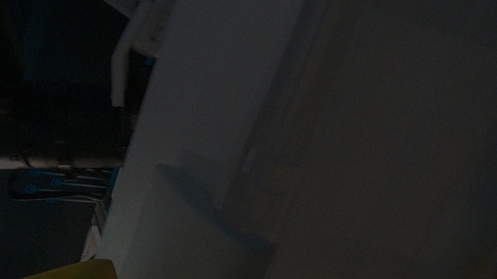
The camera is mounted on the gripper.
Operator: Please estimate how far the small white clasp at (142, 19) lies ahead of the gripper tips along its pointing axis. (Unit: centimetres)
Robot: 14.2
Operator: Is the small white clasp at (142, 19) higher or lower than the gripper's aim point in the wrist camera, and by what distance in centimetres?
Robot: up 5.0
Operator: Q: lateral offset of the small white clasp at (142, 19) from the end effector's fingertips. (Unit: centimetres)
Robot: left 8.4
